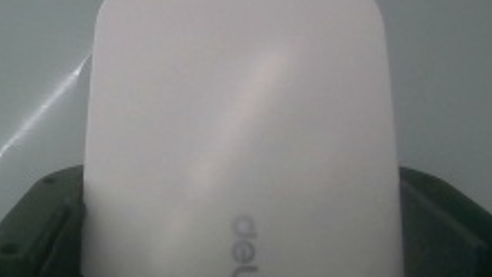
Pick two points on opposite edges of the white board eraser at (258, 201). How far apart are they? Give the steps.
Real size: about 5.8 cm
Edge pixels: (86, 201), (396, 201)
Apparent size = 396 - 86 = 310 px
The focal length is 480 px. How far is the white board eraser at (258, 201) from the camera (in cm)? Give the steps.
Distance from the camera = focal length * real size / apparent size = 480 * 5.8 / 310 = 9.0 cm
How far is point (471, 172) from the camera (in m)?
0.157
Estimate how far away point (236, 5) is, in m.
0.098
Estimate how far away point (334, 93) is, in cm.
9.3
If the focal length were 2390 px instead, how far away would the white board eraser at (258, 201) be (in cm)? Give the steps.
Distance from the camera = focal length * real size / apparent size = 2390 * 5.8 / 310 = 44.7 cm
